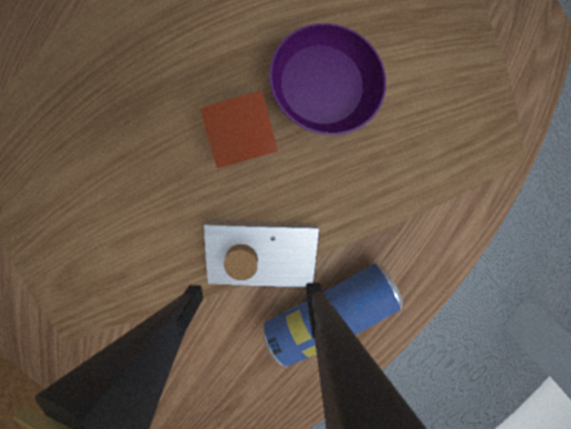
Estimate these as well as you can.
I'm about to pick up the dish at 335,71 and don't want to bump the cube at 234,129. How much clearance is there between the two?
0.7 cm
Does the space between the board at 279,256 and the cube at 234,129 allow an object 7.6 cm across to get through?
No
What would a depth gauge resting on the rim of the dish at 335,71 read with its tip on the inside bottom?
2.8 cm
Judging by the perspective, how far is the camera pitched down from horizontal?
73 degrees
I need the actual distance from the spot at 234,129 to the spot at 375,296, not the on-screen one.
17.7 cm
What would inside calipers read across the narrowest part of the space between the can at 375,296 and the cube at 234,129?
13.5 cm
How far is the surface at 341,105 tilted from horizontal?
0 degrees
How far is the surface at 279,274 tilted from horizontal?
0 degrees
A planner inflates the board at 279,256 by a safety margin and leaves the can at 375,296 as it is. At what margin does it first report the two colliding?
1.2 cm
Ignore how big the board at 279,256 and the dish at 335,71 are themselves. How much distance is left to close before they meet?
8.0 cm
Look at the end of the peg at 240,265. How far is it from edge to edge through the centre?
2.9 cm
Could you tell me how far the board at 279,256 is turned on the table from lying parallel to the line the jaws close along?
5 degrees
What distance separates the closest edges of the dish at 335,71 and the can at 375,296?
12.3 cm
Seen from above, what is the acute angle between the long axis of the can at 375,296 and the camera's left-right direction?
30 degrees
